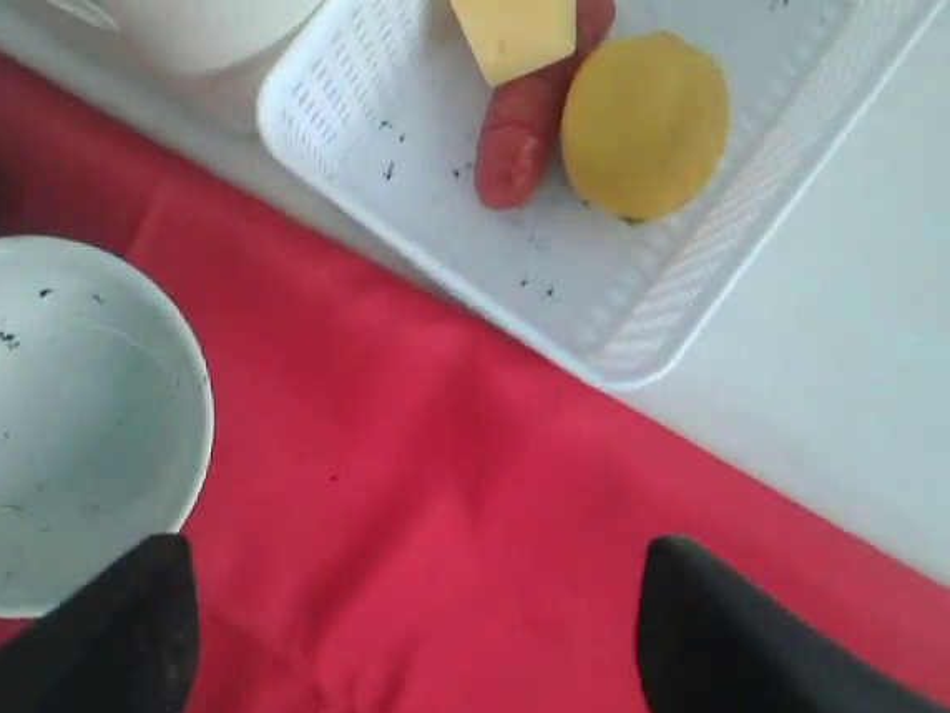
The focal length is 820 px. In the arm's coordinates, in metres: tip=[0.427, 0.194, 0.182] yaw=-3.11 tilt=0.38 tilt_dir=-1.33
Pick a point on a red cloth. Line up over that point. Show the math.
Red cloth: at (427, 516)
Where the gripper would land: (450, 460)
Offset right in the image ≈ -0.009 m
Offset up in the image ≈ -0.022 m
Image right, in the arm's axes = (cos(yaw), sin(yaw)) = (cos(-3.11), sin(-3.11)) = (-1.000, -0.032)
Image up, in the arm's axes = (-sin(yaw), cos(yaw)) = (0.032, -1.000)
Move = offset right · image right + offset up · image up = -0.009 · (-1.000, -0.032) + (-0.022) · (0.032, -1.000) = (0.008, 0.022) m
New position = tip + move = (0.427, 0.194) + (0.008, 0.022) = (0.435, 0.216) m
Length of the move = √(0.008² + 0.022²) = 0.023 m
Lined up before moving (within 0.02 m)? 0.023 ≥ 0.02, so no
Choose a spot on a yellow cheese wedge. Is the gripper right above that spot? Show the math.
Yellow cheese wedge: at (515, 37)
Where the gripper would land: (450, 460)
Offset right in the image ≈ 0.021 m
Offset up in the image ≈ 0.149 m
Image right, in the arm's axes = (cos(yaw), sin(yaw)) = (cos(-3.11), sin(-3.11)) = (-1.000, -0.032)
Image up, in the arm's axes = (-sin(yaw), cos(yaw)) = (0.032, -1.000)
Move = offset right · image right + offset up · image up = 0.021 · (-1.000, -0.032) + 0.149 · (0.032, -1.000) = (-0.016, -0.150) m
New position = tip + move = (0.427, 0.194) + (-0.016, -0.150) = (0.411, 0.044) m
Length of the move = √((-0.016)² + (-0.150)²) = 0.151 m
Lined up (within 0.02 m)? 0.151 ≥ 0.02, so no
